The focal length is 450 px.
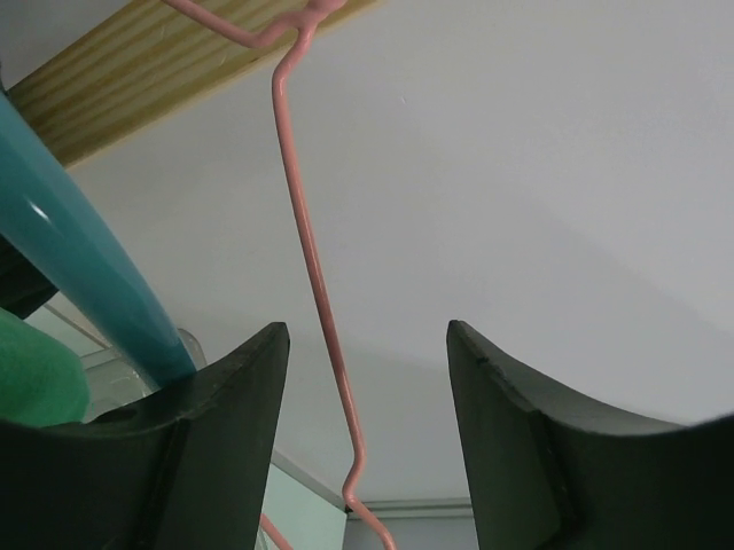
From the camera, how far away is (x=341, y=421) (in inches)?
27.08

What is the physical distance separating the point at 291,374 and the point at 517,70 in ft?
1.503

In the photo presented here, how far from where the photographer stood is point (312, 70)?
1.028ft

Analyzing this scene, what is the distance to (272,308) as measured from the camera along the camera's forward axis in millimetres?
505

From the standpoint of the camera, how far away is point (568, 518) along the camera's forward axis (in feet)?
0.211

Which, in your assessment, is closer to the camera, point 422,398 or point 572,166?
point 572,166

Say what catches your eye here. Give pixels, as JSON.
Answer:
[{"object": "hanger", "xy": [312, 275]}]

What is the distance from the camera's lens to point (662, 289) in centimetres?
41.2

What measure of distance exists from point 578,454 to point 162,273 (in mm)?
504

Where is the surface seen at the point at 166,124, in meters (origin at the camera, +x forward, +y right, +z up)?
(0.360, -0.165, 0.125)

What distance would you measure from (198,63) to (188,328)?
42.6 centimetres

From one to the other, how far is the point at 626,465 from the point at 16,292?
9.51 inches

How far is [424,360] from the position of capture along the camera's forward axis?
53.8cm

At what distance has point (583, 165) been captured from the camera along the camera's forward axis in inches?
13.26

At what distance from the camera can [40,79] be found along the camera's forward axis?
8.65 inches

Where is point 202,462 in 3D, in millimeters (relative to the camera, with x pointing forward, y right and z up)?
(76, -29, -31)

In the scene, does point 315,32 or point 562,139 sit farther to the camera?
point 562,139

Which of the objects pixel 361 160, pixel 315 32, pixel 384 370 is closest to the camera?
pixel 315 32
